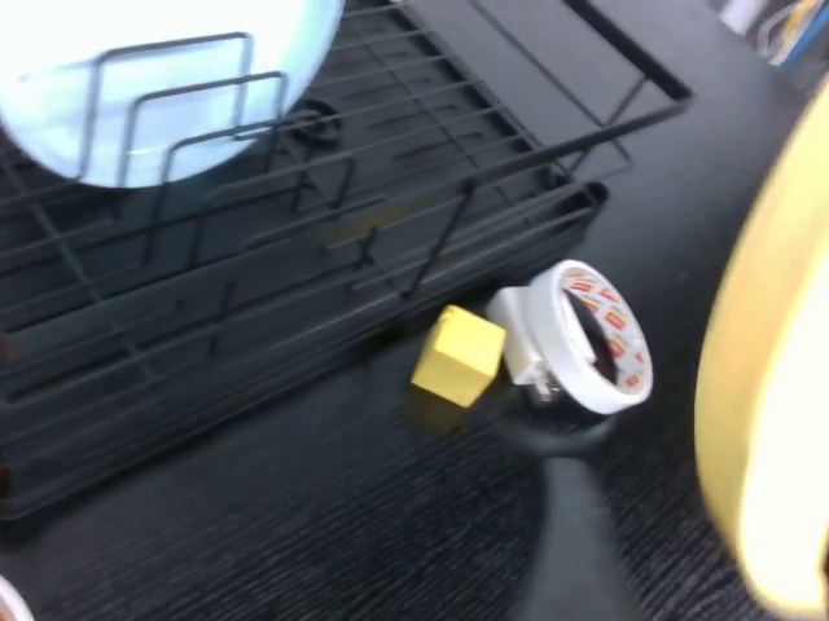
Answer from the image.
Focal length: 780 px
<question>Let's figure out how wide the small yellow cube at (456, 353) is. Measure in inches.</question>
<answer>I'd estimate 1.7 in.</answer>
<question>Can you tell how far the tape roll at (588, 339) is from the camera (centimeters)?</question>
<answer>51.0 cm or so.</answer>
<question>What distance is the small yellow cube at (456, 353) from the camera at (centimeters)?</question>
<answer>I'd say 42.9 cm.</answer>
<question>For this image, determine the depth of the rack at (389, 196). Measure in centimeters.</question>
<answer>Maybe 53.7 cm.</answer>
